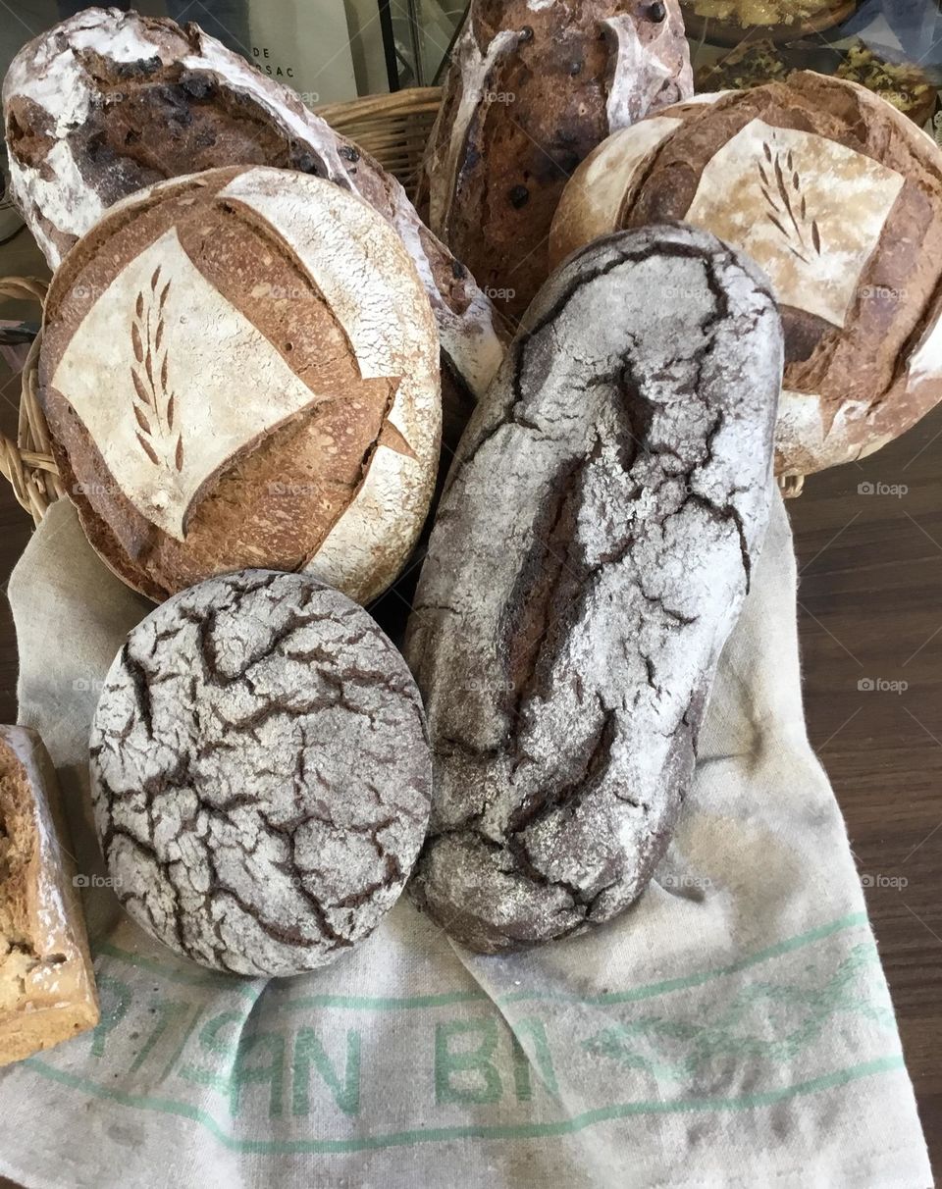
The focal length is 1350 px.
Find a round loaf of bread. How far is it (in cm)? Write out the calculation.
Position in the image: (242, 385)
Opposite edges: (172, 180), (357, 598)
Span in pixels = √((357 − 172)² + (598 − 180)²) = 457 px
True span ≈ 23.0 cm
Depth = focal length × true span ÷ span in pixels = 1350 × 23.0 ÷ 457 = 67.9 cm
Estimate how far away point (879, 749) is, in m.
0.748
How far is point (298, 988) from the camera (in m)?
0.654
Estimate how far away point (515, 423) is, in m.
0.690
